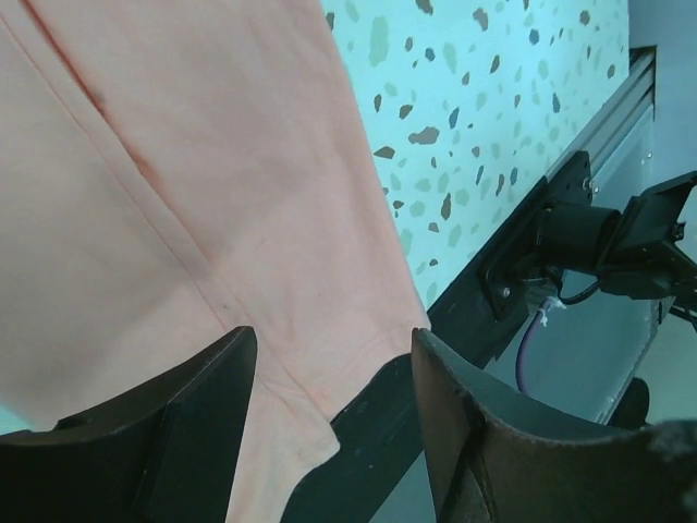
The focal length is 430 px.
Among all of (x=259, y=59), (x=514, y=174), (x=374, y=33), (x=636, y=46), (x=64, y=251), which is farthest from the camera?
(x=636, y=46)

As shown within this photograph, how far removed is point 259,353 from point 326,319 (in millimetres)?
49

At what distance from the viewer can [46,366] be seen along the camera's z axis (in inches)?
6.96

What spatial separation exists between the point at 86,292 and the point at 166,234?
0.134ft

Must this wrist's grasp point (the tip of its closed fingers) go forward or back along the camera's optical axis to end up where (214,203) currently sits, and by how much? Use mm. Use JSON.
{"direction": "forward", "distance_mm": 59}

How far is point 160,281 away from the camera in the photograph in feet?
0.655

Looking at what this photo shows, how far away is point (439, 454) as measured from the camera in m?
0.104

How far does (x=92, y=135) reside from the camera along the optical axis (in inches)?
6.63

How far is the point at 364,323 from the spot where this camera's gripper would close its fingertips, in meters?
0.150

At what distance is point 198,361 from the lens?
107 mm

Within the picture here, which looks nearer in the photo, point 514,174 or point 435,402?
point 435,402

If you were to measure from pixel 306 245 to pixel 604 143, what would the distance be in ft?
1.352

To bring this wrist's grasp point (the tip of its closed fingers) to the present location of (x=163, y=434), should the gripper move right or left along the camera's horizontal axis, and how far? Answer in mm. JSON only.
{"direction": "left", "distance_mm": 26}

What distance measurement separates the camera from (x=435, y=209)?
1.046 ft

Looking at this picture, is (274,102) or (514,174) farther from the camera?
(514,174)

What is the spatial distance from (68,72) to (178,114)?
0.137 feet

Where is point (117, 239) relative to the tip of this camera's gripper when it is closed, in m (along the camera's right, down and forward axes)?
(-0.095, -0.036, 0.035)

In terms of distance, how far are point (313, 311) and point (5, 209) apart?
6.21 inches

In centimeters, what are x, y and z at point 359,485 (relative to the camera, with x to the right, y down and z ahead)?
(0.3, 17.1, 32.8)

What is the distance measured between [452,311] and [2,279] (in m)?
0.299

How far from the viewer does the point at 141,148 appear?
0.593 feet

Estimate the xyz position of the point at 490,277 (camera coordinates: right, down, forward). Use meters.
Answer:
(0.119, 0.011, 0.373)

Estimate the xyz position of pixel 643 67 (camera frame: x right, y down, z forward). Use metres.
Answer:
(0.348, -0.240, 0.508)

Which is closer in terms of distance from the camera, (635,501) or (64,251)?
(635,501)

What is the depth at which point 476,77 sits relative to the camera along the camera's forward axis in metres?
0.315

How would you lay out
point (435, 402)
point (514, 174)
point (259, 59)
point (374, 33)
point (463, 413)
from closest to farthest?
point (463, 413), point (435, 402), point (259, 59), point (374, 33), point (514, 174)

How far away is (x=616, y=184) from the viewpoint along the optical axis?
530mm
